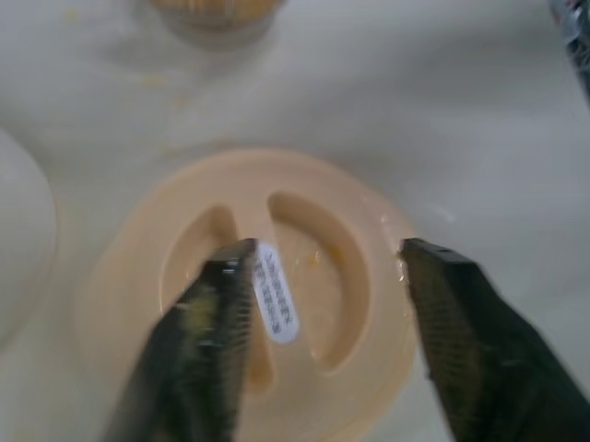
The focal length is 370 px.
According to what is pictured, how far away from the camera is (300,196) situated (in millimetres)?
163

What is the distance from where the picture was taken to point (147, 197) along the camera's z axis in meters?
0.169

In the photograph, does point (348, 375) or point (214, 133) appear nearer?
point (348, 375)

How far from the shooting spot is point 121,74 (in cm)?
20.1

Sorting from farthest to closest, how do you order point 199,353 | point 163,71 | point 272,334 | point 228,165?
point 163,71 > point 228,165 > point 272,334 > point 199,353

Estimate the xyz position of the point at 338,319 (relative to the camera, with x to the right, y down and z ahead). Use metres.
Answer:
(0.019, 0.040, 0.149)

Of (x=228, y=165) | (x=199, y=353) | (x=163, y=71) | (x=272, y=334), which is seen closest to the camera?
(x=199, y=353)

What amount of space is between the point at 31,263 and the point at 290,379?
107 millimetres

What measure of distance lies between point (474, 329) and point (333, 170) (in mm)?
126

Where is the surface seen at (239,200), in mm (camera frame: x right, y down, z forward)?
(-24, -10, 157)

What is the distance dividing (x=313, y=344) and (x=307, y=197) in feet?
0.208

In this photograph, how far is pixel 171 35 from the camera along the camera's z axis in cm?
21.4

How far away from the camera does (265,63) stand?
21.7 centimetres

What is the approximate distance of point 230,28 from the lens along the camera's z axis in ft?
0.707

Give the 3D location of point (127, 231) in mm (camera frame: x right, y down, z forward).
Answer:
(-71, 4, 155)

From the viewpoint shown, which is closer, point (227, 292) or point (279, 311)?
point (227, 292)

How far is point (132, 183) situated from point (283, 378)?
11.5 centimetres

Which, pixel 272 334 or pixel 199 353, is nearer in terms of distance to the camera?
pixel 199 353

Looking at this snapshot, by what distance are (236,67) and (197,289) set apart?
0.176 m

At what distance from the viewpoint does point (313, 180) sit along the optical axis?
0.170m

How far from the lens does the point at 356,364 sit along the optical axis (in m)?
0.138

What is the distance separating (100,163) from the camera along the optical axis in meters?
0.178

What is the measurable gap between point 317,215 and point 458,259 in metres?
0.087
